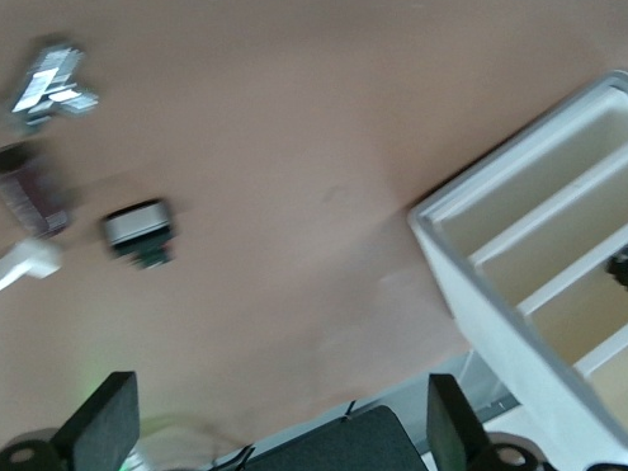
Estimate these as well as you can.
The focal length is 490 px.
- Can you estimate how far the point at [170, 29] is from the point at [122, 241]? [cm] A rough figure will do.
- 16 centimeters
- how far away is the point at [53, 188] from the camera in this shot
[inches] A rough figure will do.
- 13 inches
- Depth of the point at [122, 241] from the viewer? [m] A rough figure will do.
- 0.37 meters
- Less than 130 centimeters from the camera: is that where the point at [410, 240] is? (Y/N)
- Y
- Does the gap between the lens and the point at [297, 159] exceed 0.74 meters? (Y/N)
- N
